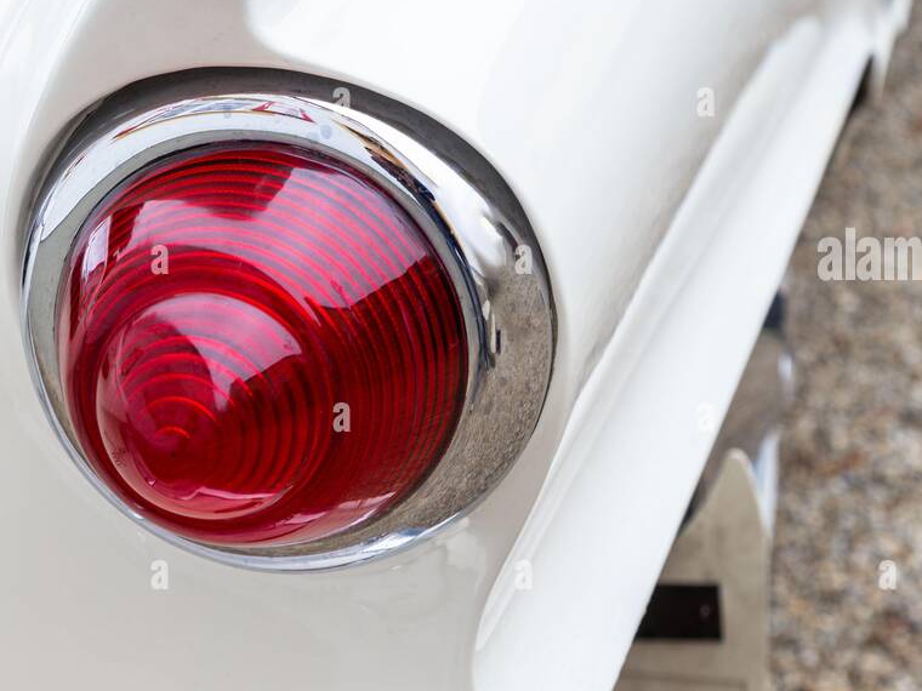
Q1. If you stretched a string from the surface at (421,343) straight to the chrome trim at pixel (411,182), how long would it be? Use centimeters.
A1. 4.1 centimeters

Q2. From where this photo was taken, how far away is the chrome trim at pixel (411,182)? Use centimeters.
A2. 59.0 centimeters

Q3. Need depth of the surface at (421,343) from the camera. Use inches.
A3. 23.5 inches

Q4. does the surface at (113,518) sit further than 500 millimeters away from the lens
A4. Yes

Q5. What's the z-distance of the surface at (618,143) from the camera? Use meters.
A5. 0.650 meters

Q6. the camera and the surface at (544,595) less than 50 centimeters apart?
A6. No

